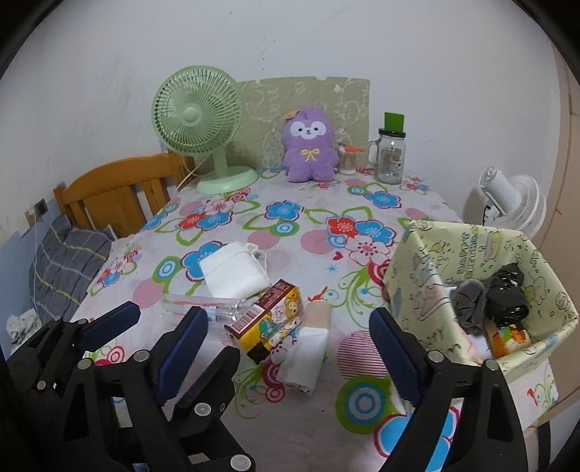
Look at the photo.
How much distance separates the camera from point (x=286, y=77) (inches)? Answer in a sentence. The distance between the lens and point (x=286, y=77) is 19.5 inches.
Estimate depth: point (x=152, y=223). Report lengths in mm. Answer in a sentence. From where the picture was taken, point (x=152, y=223) is about 440 millimeters away.
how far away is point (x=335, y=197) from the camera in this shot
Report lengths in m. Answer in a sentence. The depth of point (x=335, y=197) is 0.467 meters.
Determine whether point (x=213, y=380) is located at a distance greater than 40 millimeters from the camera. Yes.
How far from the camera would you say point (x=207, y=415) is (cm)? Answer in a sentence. The distance between the lens and point (x=207, y=415) is 6.2 centimeters.
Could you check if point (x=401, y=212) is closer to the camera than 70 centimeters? Yes.
